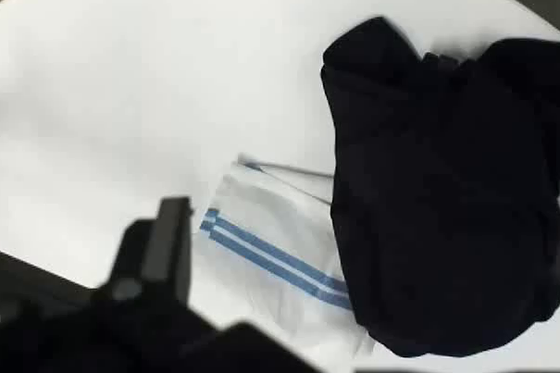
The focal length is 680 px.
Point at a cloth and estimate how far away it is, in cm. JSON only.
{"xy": [450, 209], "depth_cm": 55.1}
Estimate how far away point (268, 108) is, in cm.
65.9
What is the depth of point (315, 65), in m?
0.633
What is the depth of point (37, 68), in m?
0.705
